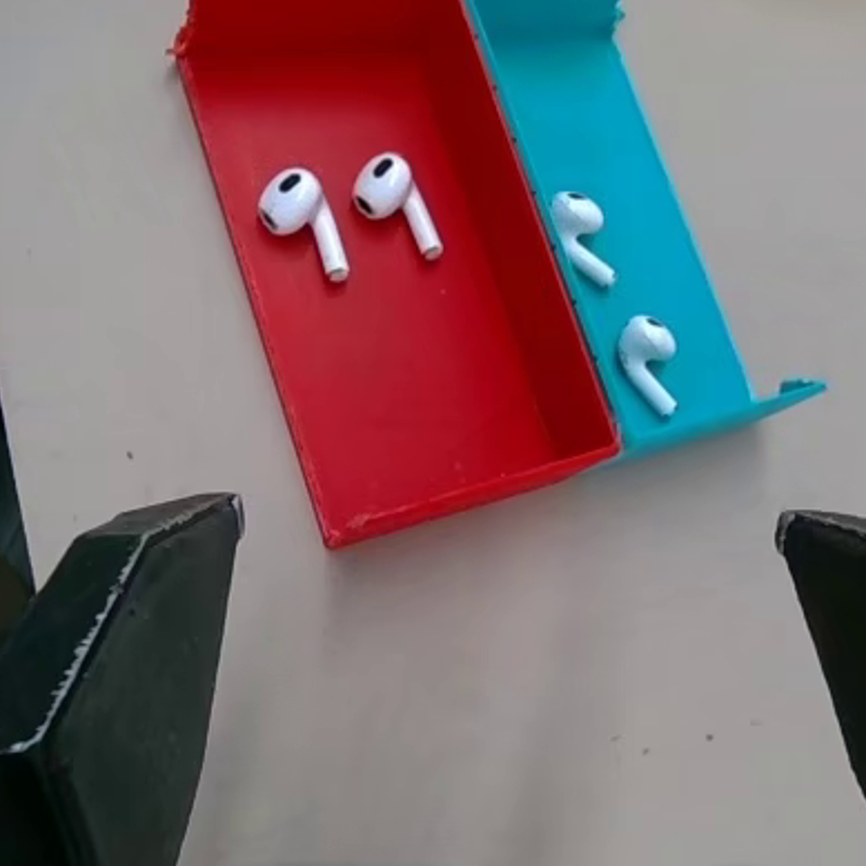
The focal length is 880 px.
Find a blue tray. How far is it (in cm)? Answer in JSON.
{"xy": [546, 14], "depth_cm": 27.8}
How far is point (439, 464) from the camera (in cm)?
23.6
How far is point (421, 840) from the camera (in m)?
0.21
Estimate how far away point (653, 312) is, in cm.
27.2
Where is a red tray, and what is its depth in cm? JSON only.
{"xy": [437, 388], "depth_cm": 24.1}
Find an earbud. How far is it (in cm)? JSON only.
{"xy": [294, 203], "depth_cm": 22.8}
